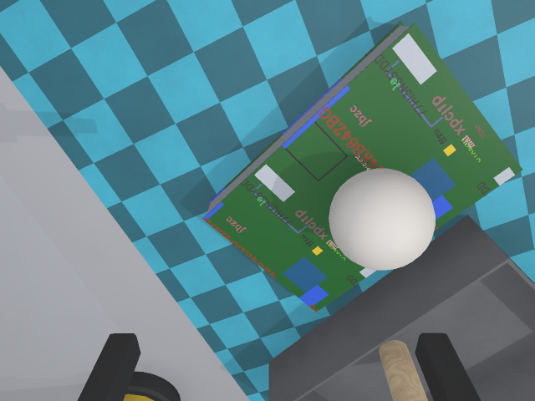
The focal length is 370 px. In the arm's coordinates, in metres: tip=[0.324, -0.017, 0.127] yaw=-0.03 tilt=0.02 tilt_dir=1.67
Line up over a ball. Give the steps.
Ball: pixel (382, 219)
Where the gripper would land: (275, 151)
Error right in the picture ~ 0.061 m
Error up in the picture ~ -0.020 m
Picture right, in the arm's axes = (cos(yaw), sin(yaw)) = (cos(-0.03), sin(-0.03)) = (1.000, -0.030)
Picture up, in the arm's axes = (-sin(yaw), cos(yaw)) = (0.030, 1.000)
Move = error right * picture right + error up * picture up = 0.061 * (1.000, -0.030) + (-0.020) * (0.030, 1.000) = (0.060, -0.022) m
Target = tip + move = (0.324, -0.017) + (0.060, -0.022) = (0.384, -0.039) m
Length of the move = sqrt(0.060**2 + (-0.022)**2) = 0.064 m
Lined up to begin with (within 0.02 m)? 0.064 >= 0.02, so no
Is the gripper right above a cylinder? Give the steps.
Cylinder: pixel (401, 372)
Where the gripper would land: (275, 151)
Error right in the picture ~ 0.113 m
Error up in the picture ~ -0.212 m
Picture right, in the arm's axes = (cos(yaw), sin(yaw)) = (cos(-0.03), sin(-0.03)) = (1.000, -0.030)
Picture up, in the arm's axes = (-sin(yaw), cos(yaw)) = (0.030, 1.000)
Move = error right * picture right + error up * picture up = 0.113 * (1.000, -0.030) + (-0.212) * (0.030, 1.000) = (0.107, -0.215) m
Target = tip + move = (0.324, -0.017) + (0.107, -0.215) = (0.431, -0.232) m
Length of the move = sqrt(0.107**2 + (-0.215)**2) = 0.240 m
Lined up (within 0.02 m)? 0.240 >= 0.02, so no
